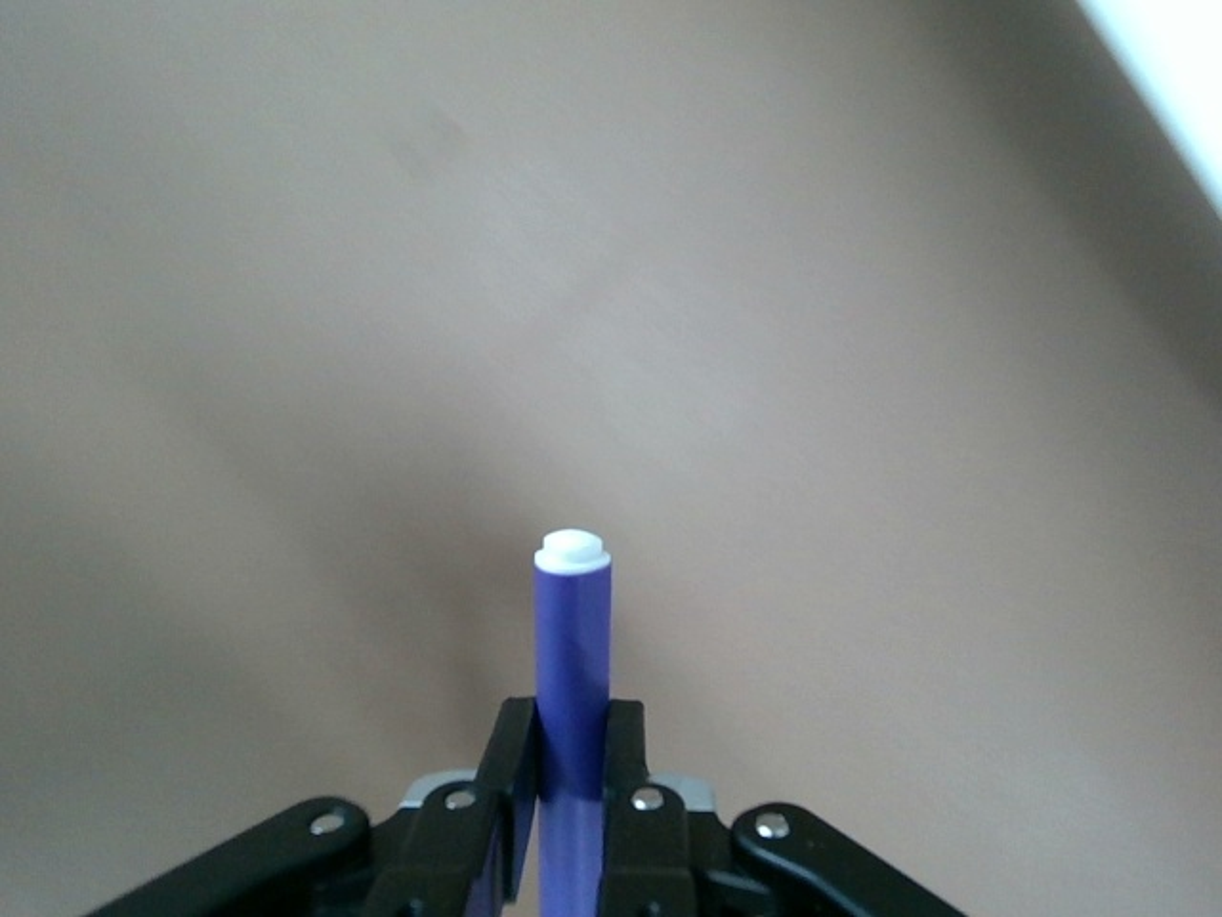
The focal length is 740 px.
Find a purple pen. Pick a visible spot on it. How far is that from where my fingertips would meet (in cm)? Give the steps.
Where the fingertips would meet: at (570, 746), depth: about 16.4 cm
Purple pen: at (569, 564), depth: about 14.4 cm
Forward = object depth - fingertip depth = 14.4 - 16.4 = -2.0 cm
Right of the fingertips: about 0.1 cm
Down from the fingertips: about -4.3 cm
Distance = sqrt(forward^2 + right^2 + down^2) = sqrt((-2.0)^2 + 0.1^2 + (-4.3)^2) = 4.7 cm
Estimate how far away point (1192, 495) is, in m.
0.35
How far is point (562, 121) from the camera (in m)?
0.32
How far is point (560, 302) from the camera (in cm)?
32.7
